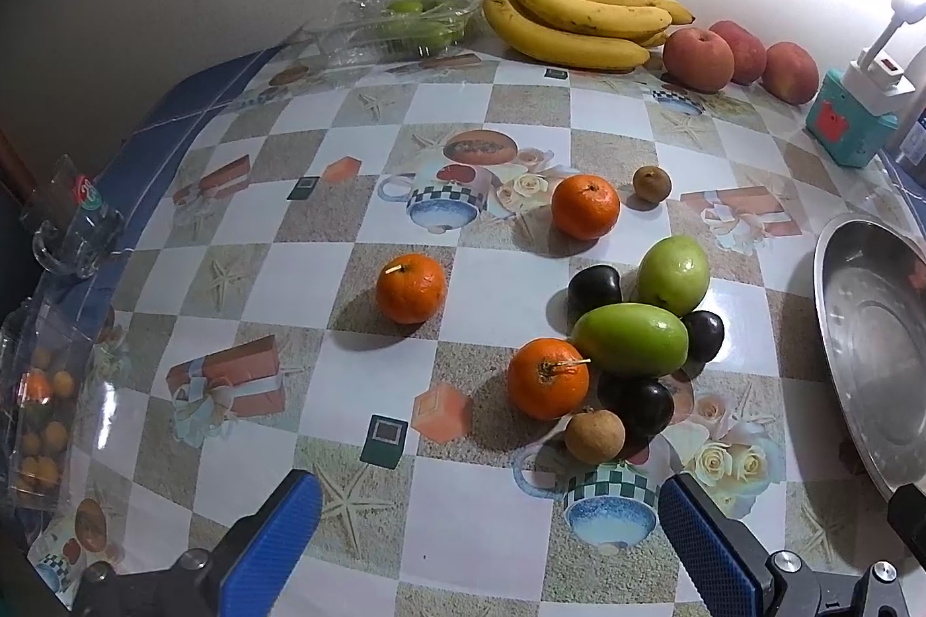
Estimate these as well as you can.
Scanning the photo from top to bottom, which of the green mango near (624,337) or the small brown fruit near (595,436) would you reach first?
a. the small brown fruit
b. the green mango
b
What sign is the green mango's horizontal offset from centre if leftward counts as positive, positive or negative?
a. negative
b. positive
a
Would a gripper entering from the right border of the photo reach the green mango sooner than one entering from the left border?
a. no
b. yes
b
